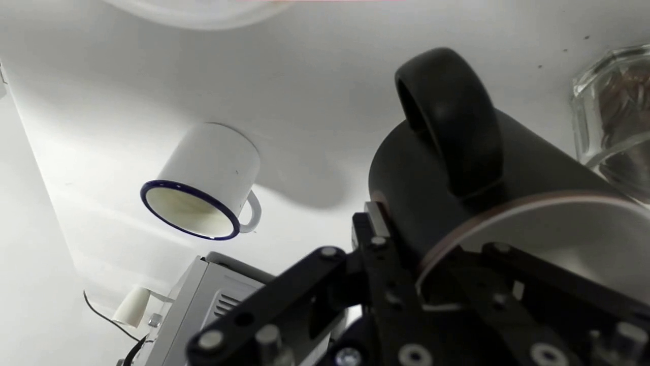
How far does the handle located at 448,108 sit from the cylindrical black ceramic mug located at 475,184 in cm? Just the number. 2.6
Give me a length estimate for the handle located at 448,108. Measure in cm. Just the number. 4.9
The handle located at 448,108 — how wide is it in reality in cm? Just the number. 2.1
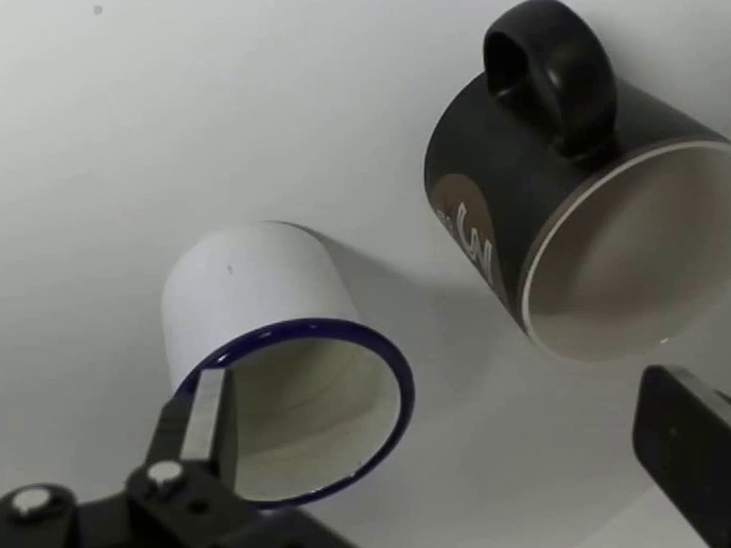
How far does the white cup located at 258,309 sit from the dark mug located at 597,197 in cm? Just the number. 11.0
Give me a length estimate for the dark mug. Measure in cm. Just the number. 11.6
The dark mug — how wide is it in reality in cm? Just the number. 7.9
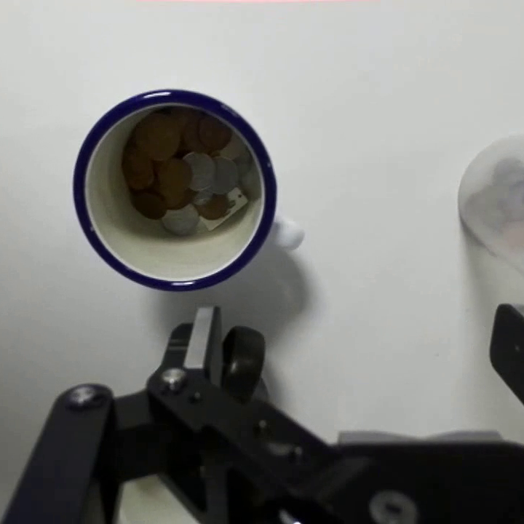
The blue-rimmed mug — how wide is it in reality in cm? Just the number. 9.0
